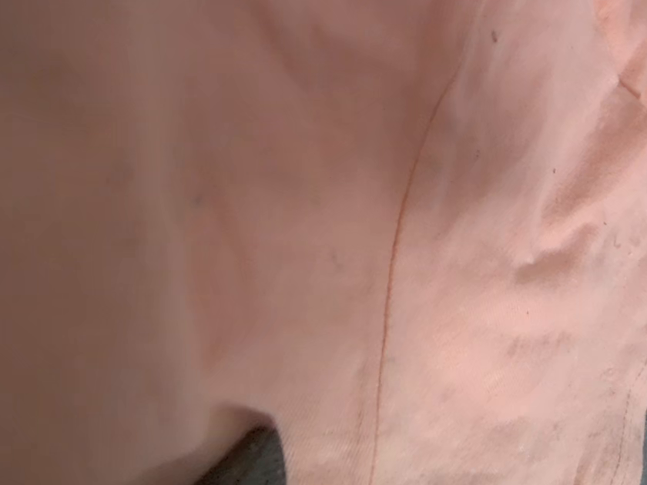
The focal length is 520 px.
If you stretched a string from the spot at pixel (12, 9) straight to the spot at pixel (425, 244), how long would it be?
7.9 cm.
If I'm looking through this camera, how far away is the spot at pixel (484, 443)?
13.7 cm.
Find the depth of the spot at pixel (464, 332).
12.7 cm.
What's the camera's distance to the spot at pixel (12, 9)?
7.7 cm.
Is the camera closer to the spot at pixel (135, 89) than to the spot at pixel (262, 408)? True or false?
True.
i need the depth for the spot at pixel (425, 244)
11.8 cm.
